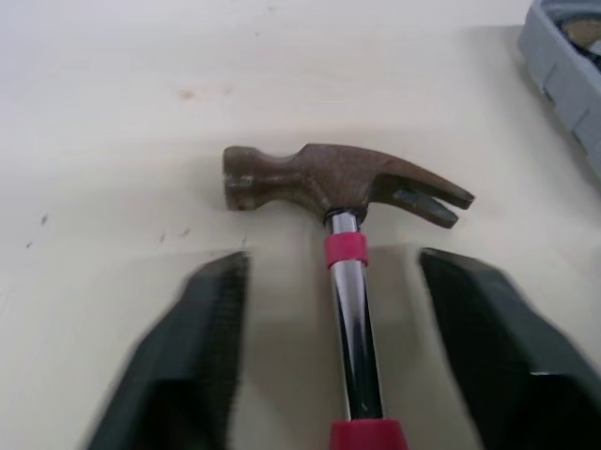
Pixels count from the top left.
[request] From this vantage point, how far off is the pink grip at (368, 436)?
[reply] The pink grip at (368, 436) has a depth from the camera of 0.074 m.
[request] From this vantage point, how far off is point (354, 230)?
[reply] Point (354, 230) has a depth from the camera of 0.102 m.
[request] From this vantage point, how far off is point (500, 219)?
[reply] Point (500, 219) has a depth from the camera of 0.113 m.
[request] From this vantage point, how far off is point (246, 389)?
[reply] Point (246, 389) has a depth from the camera of 0.086 m.
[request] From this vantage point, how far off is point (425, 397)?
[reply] Point (425, 397) has a depth from the camera of 0.086 m.
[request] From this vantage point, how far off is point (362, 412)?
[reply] Point (362, 412) has a depth from the camera of 0.080 m.
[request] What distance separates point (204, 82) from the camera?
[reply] Looking through the camera, point (204, 82) is about 0.146 m away.
